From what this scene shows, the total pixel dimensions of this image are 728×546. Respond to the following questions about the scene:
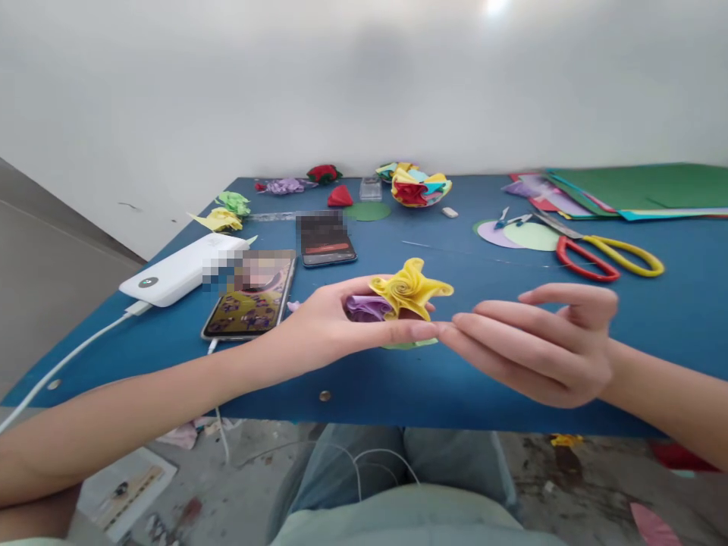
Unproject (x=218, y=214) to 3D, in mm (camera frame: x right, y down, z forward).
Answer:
(-234, -124, 380)

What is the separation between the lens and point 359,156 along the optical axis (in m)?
0.558

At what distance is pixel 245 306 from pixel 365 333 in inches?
7.28

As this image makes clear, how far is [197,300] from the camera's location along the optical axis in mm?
274

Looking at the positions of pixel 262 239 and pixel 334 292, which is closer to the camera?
pixel 334 292

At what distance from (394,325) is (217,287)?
9.71 inches

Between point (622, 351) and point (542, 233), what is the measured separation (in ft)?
0.933

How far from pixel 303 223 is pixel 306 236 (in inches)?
1.90

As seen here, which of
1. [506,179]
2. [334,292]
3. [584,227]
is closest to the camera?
[334,292]

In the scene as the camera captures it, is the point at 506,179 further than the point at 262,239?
Yes

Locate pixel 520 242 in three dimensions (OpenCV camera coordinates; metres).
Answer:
(0.232, -0.059, 0.363)

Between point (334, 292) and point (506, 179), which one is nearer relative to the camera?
point (334, 292)

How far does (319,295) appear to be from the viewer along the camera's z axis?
166 mm

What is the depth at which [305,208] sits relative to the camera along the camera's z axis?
1.514 feet

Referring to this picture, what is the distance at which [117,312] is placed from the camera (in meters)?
0.274

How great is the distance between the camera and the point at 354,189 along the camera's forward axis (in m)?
0.512

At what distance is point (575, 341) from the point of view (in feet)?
0.377

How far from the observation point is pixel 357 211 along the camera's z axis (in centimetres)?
43.7

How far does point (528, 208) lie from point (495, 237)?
0.132 metres

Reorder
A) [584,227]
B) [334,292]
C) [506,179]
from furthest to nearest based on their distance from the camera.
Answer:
[506,179] → [584,227] → [334,292]

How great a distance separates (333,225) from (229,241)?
16.0 centimetres

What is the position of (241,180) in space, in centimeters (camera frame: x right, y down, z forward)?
(-29.7, -29.7, 57.6)

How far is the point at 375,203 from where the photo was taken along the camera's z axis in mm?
461
